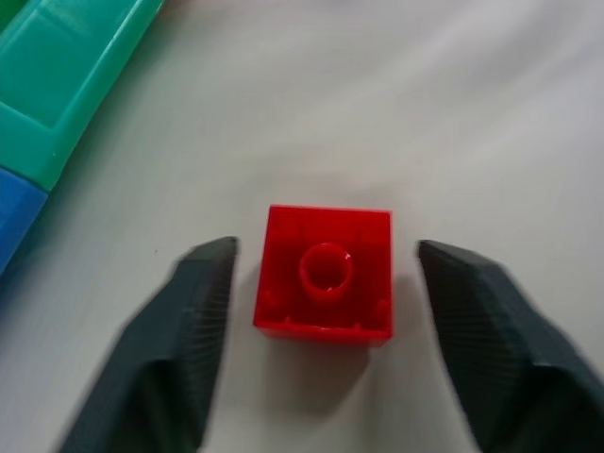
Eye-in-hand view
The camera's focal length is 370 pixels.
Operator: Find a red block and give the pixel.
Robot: [325, 273]
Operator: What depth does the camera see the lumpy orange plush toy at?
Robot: No lumpy orange plush toy in view, so I can't say.
